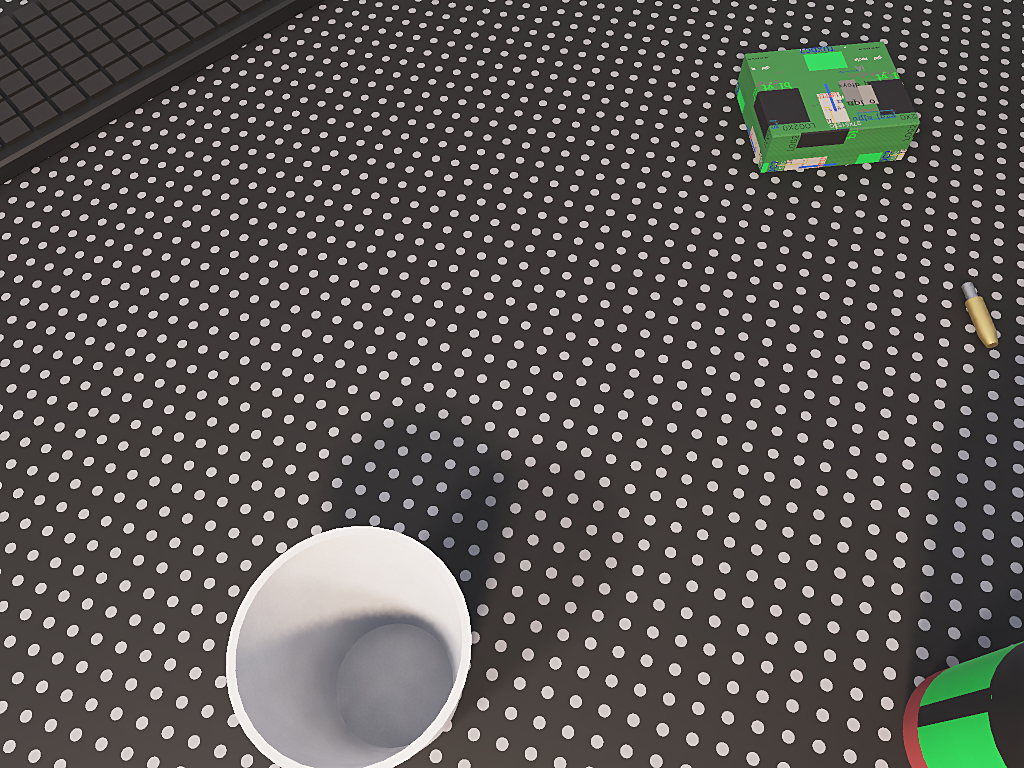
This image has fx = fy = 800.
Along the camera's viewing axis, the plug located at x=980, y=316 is 16 in out.
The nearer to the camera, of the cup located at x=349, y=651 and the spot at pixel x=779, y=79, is the cup located at x=349, y=651.
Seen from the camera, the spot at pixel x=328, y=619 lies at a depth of 13 in.
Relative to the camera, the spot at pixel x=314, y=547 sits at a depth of 11 in.
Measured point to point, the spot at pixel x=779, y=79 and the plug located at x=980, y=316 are 7 in apart.
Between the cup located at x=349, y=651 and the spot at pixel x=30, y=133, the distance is 15 in.
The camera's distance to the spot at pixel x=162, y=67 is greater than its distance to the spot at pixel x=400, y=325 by 3 in.
